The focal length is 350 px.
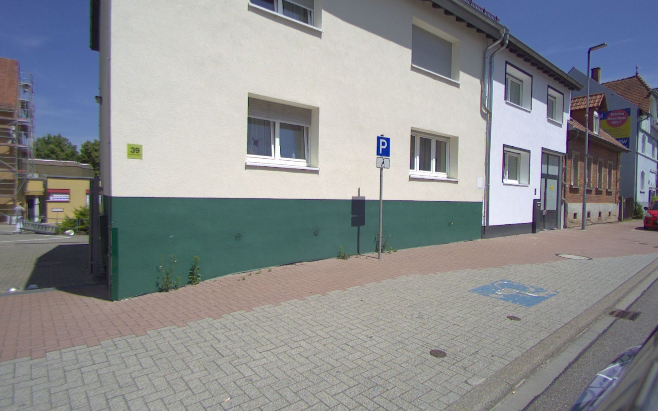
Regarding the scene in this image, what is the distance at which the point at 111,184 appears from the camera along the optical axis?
16.5 ft

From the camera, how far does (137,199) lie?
519 cm

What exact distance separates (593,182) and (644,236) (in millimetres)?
6130

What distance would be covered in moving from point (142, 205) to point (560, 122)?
1674 centimetres

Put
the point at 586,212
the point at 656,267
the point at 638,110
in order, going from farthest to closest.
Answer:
the point at 638,110 → the point at 586,212 → the point at 656,267

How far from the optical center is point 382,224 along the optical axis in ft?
27.8

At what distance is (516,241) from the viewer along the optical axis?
10906mm

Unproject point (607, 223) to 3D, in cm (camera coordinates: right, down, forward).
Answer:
(1527, 97, 1940)

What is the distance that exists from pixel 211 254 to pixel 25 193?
33280 millimetres

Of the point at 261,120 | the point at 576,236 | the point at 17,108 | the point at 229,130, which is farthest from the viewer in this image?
the point at 17,108

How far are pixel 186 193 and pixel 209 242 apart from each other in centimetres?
88

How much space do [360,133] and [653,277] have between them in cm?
650

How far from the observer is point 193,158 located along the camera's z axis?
5.75 meters

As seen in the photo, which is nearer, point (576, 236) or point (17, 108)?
point (576, 236)

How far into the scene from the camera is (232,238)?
6.14 metres

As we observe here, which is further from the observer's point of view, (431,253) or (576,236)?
(576,236)

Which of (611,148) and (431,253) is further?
(611,148)

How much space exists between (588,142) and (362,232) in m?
14.3

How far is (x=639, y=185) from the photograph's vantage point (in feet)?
85.9

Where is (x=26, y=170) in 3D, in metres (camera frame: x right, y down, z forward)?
(-24.79, -2.73, 28.53)

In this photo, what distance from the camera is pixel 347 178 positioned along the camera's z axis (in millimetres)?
7795

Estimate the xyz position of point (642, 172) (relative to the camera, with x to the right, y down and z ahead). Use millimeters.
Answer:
(23628, -2399, 26676)

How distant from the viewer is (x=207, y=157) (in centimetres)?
590
